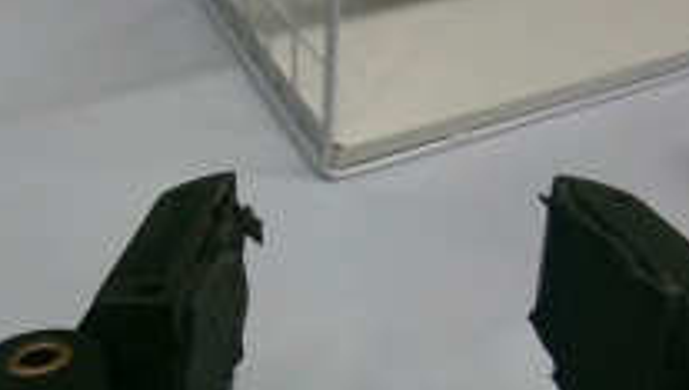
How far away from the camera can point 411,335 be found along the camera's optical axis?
0.720 feet

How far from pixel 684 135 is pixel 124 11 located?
0.840ft

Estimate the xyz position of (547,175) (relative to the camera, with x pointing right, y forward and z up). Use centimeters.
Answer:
(7.6, 27.4, 0.7)

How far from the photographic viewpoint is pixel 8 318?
217 millimetres

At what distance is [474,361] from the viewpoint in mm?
213

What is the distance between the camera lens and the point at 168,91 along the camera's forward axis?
30.2 cm

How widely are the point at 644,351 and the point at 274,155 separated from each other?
8.17 inches

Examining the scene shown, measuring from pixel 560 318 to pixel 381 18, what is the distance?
0.242 meters

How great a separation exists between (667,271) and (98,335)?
0.200 ft

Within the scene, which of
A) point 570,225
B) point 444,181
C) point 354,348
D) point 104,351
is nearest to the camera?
point 104,351

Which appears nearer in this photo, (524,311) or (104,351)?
(104,351)

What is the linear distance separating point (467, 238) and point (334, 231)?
46 mm

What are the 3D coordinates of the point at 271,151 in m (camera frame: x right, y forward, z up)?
(-0.028, 0.278, 0.016)

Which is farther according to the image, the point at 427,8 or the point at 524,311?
the point at 427,8

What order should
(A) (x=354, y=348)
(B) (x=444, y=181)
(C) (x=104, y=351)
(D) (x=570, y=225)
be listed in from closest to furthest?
(C) (x=104, y=351), (D) (x=570, y=225), (A) (x=354, y=348), (B) (x=444, y=181)

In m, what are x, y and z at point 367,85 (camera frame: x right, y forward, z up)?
(0.009, 0.287, 0.043)

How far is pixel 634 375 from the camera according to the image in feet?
0.267

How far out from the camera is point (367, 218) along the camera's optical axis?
0.254 metres

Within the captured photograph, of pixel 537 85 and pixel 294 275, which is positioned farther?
pixel 537 85

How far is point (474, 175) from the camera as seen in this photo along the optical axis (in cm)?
27.2

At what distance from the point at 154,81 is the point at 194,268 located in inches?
9.43

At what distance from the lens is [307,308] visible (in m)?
0.225

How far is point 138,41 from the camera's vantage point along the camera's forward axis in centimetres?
32.8
